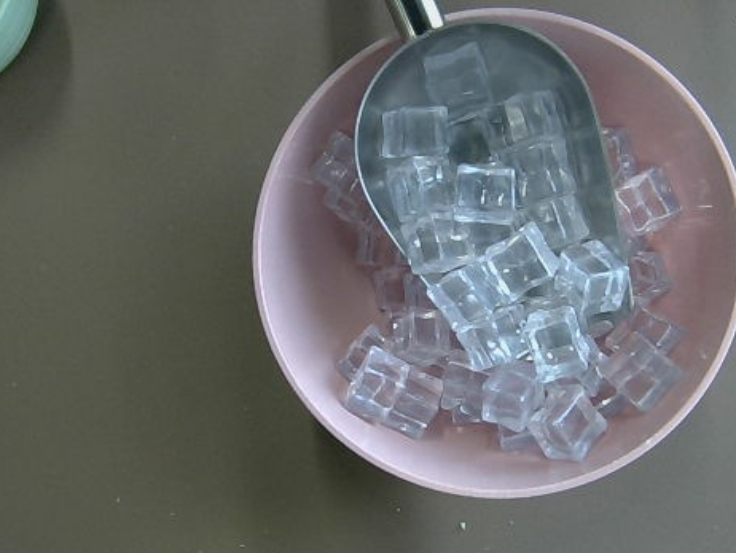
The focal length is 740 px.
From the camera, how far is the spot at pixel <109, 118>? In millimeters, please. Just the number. 431
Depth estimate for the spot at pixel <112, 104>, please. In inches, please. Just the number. 17.0
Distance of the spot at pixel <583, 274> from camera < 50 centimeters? Yep.
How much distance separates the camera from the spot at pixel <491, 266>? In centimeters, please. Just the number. 30.4
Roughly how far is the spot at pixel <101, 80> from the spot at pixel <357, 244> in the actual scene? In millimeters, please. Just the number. 183
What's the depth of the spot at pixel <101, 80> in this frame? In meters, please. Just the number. 0.434
